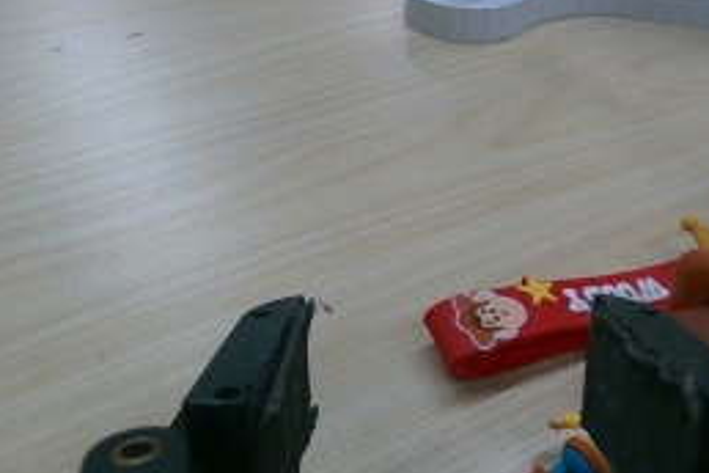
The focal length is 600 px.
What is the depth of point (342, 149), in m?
0.21
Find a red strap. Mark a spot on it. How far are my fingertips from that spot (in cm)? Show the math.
Where the fingertips would meet: pixel (452, 337), depth: about 11.4 cm
Red strap: pixel (504, 328), depth: about 13.6 cm
Ahead = object depth - fingertip depth = 13.6 - 11.4 = 2.2 cm
Right of the fingertips: about 1.4 cm
Down from the fingertips: about 0.0 cm
Total distance = sqrt(ahead^2 + right^2 + down^2) = sqrt(2.2^2 + 1.4^2 + 0.0^2) = 2.6 cm
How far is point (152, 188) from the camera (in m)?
0.19
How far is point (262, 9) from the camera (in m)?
0.29
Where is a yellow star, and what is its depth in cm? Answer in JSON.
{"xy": [537, 290], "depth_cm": 14.6}
